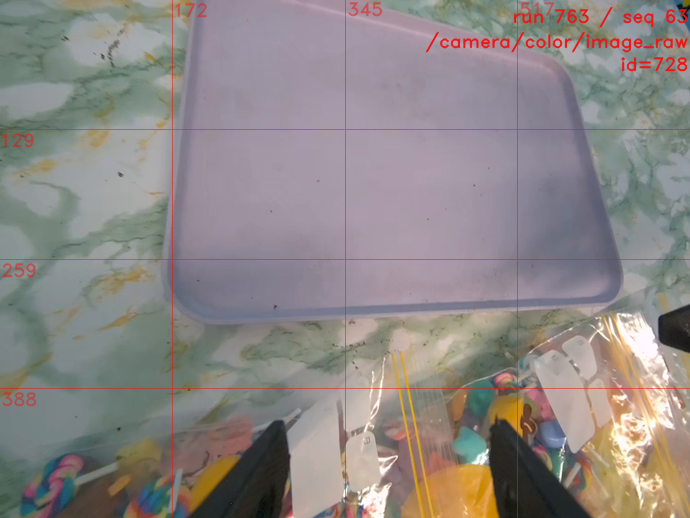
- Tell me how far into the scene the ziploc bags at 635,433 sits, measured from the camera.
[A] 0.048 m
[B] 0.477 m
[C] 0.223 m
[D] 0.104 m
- C
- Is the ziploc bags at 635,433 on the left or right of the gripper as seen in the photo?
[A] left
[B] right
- B
